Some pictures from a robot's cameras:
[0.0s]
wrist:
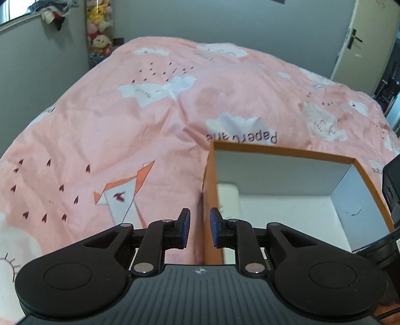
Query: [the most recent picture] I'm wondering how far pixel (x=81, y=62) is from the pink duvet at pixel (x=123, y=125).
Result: 69 inches
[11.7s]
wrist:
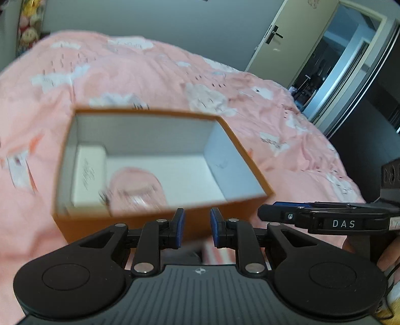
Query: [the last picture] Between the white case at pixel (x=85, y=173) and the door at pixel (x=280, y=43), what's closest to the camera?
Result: The white case
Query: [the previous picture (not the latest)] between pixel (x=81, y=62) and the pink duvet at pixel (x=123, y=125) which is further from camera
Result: Pixel (x=81, y=62)
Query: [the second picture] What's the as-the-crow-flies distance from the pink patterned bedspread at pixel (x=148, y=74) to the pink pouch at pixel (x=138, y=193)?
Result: 15 inches
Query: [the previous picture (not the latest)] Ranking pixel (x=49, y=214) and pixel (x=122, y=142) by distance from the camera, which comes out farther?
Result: Pixel (x=122, y=142)
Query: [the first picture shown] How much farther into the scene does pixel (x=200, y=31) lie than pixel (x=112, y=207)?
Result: 49 inches
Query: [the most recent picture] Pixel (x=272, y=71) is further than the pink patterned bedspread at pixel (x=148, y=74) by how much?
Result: 63 inches
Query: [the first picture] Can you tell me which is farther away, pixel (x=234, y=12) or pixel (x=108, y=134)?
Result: Pixel (x=234, y=12)
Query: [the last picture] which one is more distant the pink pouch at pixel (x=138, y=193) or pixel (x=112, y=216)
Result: The pink pouch at pixel (x=138, y=193)
